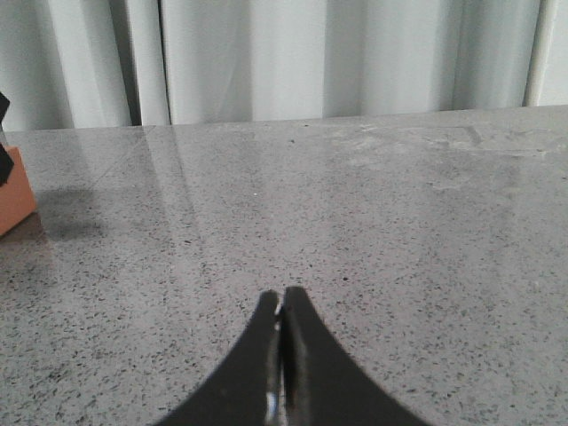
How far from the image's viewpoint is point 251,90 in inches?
25.41

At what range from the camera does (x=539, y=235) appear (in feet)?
1.033

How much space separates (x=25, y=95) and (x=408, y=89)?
570 millimetres

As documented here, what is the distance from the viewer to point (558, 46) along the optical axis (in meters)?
0.604

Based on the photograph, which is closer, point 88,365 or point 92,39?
point 88,365

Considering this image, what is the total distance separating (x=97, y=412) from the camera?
0.646 ft

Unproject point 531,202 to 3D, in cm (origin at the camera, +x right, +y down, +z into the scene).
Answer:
(20.6, 0.0, 36.3)

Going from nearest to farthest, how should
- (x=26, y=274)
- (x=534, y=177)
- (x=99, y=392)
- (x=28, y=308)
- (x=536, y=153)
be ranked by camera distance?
(x=99, y=392) → (x=28, y=308) → (x=26, y=274) → (x=534, y=177) → (x=536, y=153)

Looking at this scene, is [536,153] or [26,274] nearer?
[26,274]

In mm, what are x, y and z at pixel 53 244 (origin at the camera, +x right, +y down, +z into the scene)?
(-175, 32, 340)

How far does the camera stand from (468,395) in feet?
0.639

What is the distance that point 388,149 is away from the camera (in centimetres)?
50.6

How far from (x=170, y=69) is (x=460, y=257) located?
1.587ft

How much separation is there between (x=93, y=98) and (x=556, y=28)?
0.653m

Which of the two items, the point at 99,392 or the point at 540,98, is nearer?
the point at 99,392

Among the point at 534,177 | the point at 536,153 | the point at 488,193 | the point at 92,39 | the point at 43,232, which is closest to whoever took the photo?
the point at 43,232

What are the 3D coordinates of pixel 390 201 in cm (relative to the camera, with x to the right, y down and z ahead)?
(9.5, -0.1, 38.0)

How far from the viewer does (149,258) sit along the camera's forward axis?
0.312 m

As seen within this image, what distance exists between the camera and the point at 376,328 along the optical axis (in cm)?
23.6

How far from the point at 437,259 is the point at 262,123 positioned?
0.395m

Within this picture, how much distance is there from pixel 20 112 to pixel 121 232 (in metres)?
0.438

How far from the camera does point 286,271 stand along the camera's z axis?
0.951 feet

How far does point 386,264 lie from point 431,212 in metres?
0.090
